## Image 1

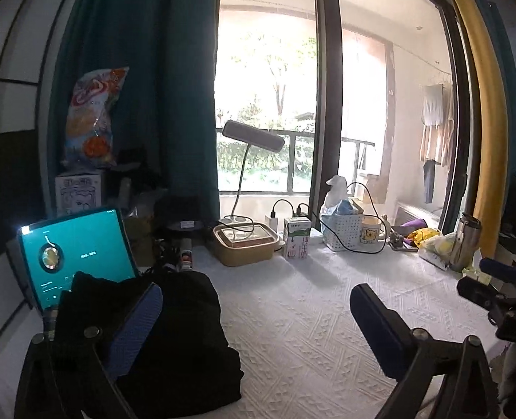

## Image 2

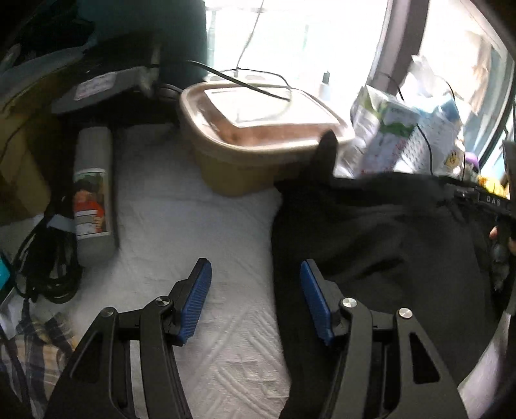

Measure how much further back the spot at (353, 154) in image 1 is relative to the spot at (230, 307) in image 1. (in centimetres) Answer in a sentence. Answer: That's about 185.3 centimeters.
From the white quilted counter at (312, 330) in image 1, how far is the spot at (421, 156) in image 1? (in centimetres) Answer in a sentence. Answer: The distance is about 207.1 centimeters.
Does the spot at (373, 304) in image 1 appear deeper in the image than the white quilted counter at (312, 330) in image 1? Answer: no
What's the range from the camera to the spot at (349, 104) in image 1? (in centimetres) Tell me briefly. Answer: About 205.2 centimeters.
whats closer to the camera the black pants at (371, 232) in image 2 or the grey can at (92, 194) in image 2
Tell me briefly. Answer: the grey can
